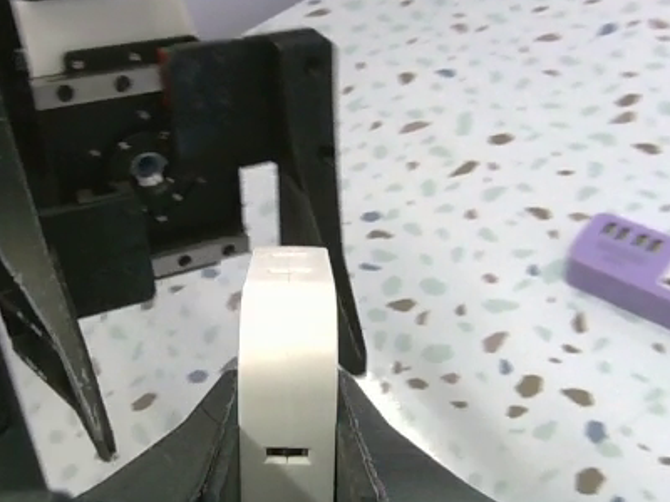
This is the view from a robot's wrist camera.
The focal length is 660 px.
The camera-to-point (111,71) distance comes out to 23 cm.
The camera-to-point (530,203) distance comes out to 54 cm.
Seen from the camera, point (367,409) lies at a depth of 12 cm.
